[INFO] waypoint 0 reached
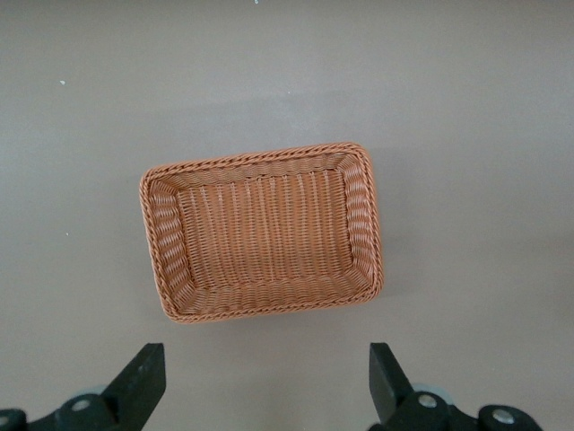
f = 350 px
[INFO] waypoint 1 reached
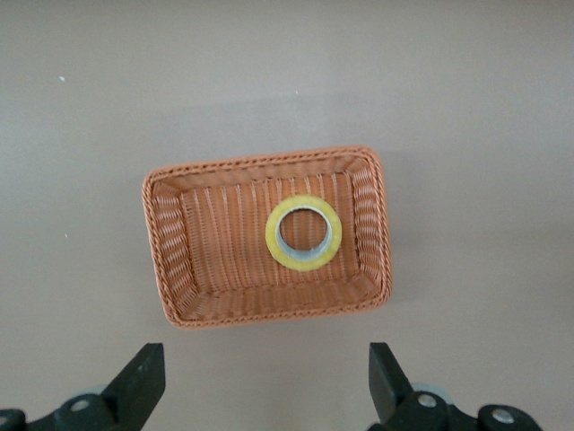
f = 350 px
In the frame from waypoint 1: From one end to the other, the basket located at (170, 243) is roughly 33 cm.
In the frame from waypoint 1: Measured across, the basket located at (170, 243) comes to 24 cm.
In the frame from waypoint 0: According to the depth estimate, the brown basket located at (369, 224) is 50 cm from the camera.
